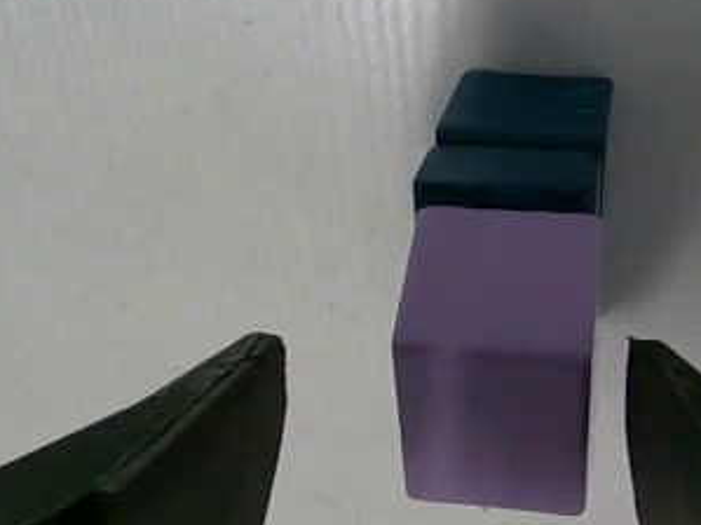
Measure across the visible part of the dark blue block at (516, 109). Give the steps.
True size ≈ 2.9 cm
Endpoints: (449, 103), (607, 119)
Size in pixels = √((607 - 449)² + (119 - 103)²) = 159 px
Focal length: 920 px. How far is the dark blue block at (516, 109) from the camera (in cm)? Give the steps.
Distance = focal length × true size / size in pixels = 920 × 2.9 / 159 = 16.8 cm
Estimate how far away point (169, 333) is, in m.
0.237
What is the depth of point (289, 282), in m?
0.221
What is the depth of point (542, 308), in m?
0.136
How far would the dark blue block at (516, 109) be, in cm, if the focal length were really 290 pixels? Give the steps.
Distance = focal length × true size / size in pixels = 290 × 2.9 / 159 = 5.3 cm
